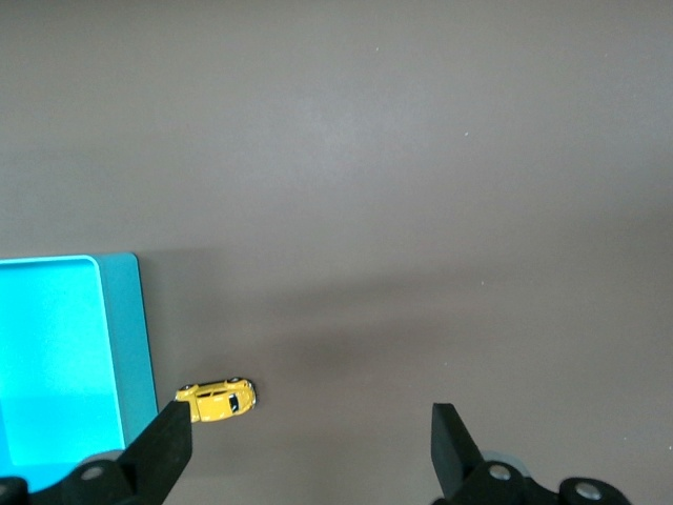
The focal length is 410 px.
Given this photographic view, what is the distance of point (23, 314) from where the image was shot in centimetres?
53.9

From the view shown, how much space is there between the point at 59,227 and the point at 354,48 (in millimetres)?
434

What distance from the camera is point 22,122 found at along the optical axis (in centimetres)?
49.8

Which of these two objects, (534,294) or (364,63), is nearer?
(364,63)

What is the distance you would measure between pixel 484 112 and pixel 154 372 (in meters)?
0.552

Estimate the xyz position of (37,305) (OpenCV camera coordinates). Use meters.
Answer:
(-0.401, 0.064, 0.536)

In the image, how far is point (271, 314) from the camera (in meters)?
0.546

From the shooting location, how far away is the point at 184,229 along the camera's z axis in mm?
519

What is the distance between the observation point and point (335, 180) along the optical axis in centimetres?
51.1

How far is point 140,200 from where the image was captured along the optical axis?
0.511 m

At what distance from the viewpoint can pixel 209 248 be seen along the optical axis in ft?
1.723

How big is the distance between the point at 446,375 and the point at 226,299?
317 millimetres

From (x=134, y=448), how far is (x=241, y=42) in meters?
0.485

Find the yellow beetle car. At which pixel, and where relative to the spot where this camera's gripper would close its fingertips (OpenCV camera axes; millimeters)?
(218, 400), offset (-148, 125, 365)

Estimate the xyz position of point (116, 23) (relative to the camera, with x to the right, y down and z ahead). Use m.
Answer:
(-0.266, -0.278, 0.481)

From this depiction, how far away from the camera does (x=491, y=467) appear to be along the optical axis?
0.354 ft
